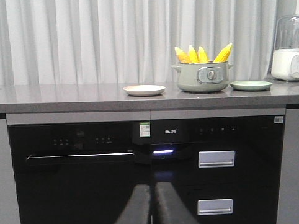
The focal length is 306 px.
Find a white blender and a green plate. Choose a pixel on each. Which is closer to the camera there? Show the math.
White blender: at (294, 49), depth: about 172.2 cm
Green plate: at (250, 85), depth: about 141.2 cm
Comparison: 141.2 < 172.2
Closer to the camera: green plate
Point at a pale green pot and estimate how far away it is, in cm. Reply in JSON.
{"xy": [202, 78], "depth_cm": 135.1}
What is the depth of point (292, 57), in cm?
169.1
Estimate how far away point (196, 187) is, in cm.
139.8
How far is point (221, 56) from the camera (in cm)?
143.3
